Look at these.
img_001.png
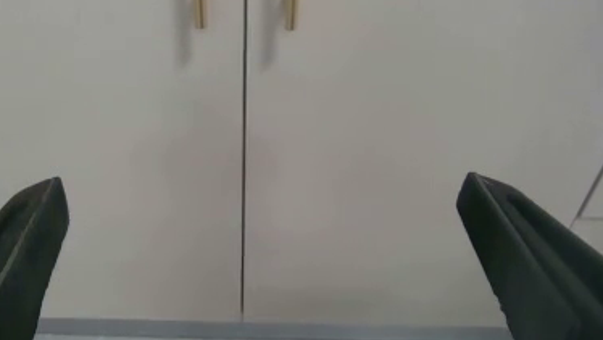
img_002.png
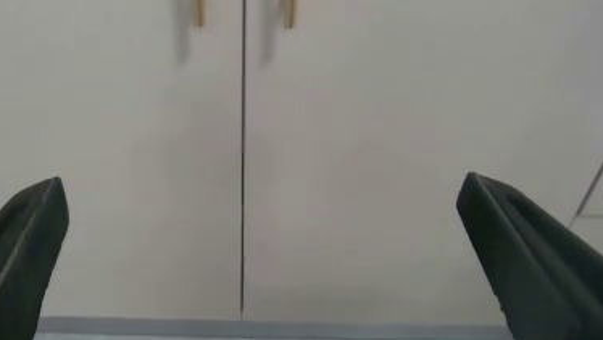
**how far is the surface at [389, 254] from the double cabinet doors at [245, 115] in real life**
277 millimeters

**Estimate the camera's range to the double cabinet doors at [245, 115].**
562 millimeters

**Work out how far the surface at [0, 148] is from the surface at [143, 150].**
163 millimeters

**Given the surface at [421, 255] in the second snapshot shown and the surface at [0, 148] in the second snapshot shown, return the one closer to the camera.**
the surface at [0, 148] in the second snapshot shown

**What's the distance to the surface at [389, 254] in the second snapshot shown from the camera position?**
699 millimeters

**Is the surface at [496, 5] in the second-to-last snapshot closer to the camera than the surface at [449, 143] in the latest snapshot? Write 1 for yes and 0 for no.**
1

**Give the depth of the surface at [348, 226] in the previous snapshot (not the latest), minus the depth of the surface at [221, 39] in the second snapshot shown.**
152 millimeters

